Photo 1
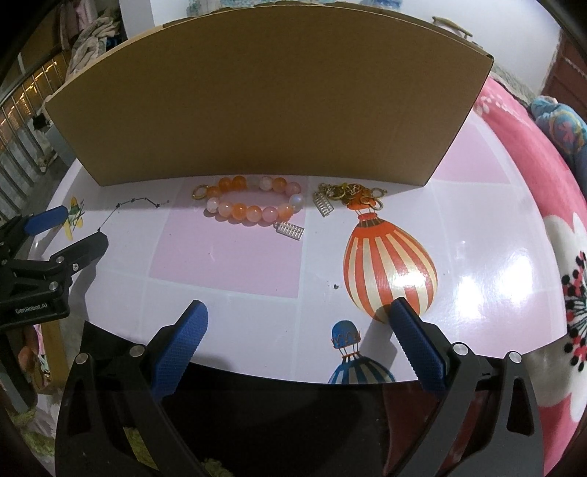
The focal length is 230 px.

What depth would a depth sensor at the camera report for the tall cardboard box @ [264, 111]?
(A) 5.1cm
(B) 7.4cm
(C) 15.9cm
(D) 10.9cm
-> (D) 10.9cm
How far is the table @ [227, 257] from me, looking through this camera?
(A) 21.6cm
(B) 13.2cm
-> (B) 13.2cm
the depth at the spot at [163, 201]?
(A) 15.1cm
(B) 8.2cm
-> (A) 15.1cm
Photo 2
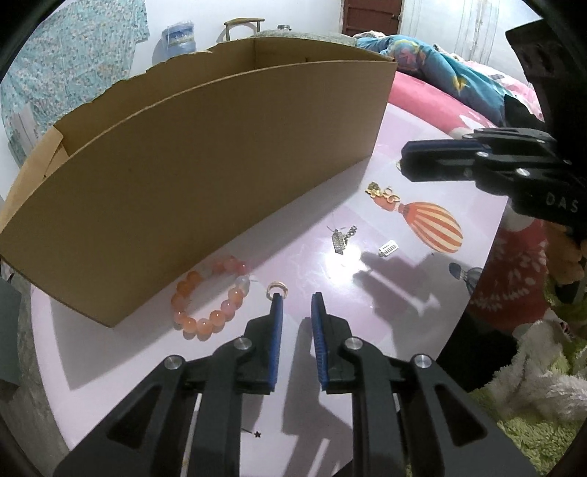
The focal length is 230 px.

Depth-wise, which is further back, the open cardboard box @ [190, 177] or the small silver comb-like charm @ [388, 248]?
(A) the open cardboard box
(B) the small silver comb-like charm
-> (B) the small silver comb-like charm
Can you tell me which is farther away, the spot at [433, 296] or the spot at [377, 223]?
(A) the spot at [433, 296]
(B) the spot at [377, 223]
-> (B) the spot at [377, 223]
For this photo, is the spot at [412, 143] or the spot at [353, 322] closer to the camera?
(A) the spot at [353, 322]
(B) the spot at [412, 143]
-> (B) the spot at [412, 143]
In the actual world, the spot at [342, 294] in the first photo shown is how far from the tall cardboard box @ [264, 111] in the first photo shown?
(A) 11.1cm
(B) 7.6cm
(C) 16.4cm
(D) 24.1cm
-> (A) 11.1cm
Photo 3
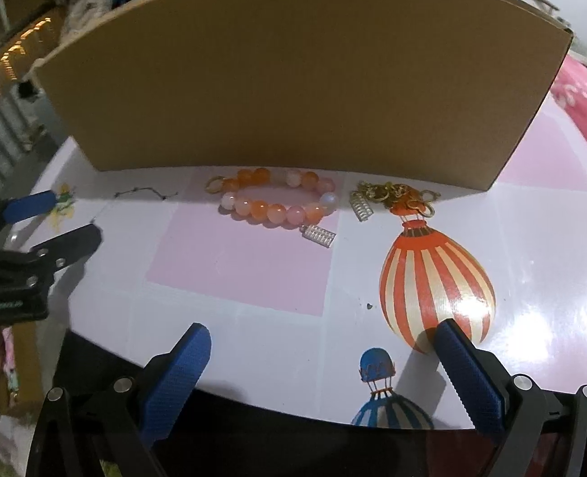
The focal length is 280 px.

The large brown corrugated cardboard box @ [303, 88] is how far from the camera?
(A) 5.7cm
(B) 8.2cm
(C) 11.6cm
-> (C) 11.6cm
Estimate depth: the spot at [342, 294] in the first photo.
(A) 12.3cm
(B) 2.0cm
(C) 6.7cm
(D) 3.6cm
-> (A) 12.3cm
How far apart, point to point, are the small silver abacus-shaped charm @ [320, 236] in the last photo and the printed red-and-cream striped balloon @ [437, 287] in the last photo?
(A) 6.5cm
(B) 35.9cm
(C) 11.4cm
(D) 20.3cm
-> (A) 6.5cm
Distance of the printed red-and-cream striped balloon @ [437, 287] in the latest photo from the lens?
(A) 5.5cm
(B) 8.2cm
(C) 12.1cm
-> (C) 12.1cm
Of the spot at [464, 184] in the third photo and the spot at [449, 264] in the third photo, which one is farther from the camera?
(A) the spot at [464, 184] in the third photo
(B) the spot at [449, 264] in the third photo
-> (A) the spot at [464, 184] in the third photo
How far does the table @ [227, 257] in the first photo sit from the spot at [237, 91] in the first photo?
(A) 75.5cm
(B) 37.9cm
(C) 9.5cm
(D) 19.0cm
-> (C) 9.5cm
